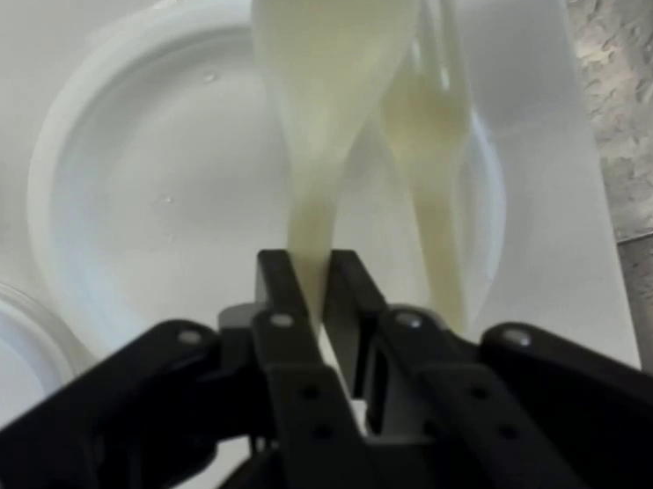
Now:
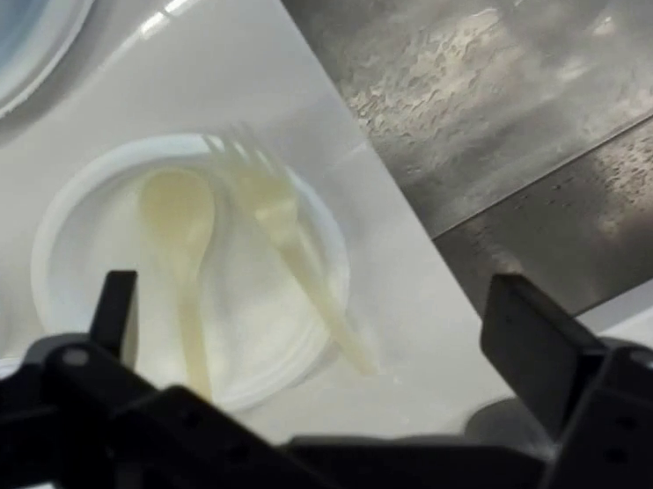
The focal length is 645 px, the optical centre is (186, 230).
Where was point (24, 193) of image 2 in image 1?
[51, 39]
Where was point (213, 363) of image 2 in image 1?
hidden
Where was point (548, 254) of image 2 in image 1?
hidden
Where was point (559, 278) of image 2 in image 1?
hidden
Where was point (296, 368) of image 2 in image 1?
hidden
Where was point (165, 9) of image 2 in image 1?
out of view
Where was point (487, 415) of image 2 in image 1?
out of view
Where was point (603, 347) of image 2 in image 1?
on the gripper
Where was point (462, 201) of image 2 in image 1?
hidden
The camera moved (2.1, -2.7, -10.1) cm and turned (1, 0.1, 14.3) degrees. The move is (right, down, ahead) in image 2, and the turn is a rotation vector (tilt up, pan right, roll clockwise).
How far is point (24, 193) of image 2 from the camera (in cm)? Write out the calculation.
Same point in image 1: (51, 39)
Lens distortion: small
Corrected for the turn = (51, 39) rotated by (-1, -0.1, -14.3) degrees = (9, 90)
Disparity in y = 90 - 193 = -103 px
Pixels from centre = 90 - 230 = -140 px
Depth = (focal length × move down - pixels from centre × move ahead) / disparity = (645 × (-2.7) - (-140) × (-10.1)) / (-103) = (-1741.5 - 1414) / (-103) = -3155.5 / (-103) = 30.6 cm
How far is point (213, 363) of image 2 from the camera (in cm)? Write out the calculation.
Same point in image 1: hidden, so can't triangulate
Estimated depth ≈ 33.4 cm
